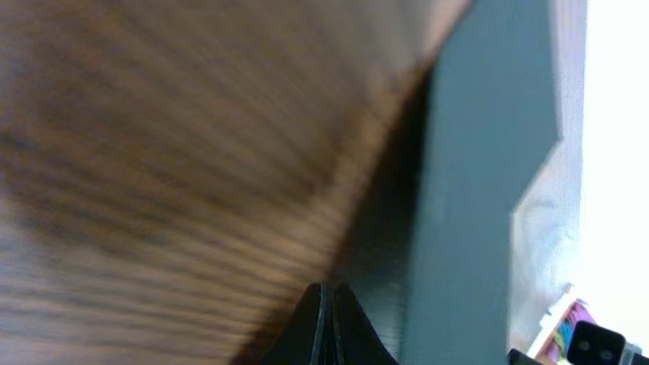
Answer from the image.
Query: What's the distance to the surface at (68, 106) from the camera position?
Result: approx. 6.5 centimetres
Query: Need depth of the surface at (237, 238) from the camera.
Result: approx. 10.6 centimetres
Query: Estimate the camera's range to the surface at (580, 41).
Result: approx. 22.0 centimetres
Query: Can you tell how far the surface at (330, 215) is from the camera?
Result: approx. 13.0 centimetres
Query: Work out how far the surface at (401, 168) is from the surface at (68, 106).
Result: approx. 11.9 centimetres
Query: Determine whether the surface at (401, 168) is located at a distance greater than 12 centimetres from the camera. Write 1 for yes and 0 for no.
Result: 1
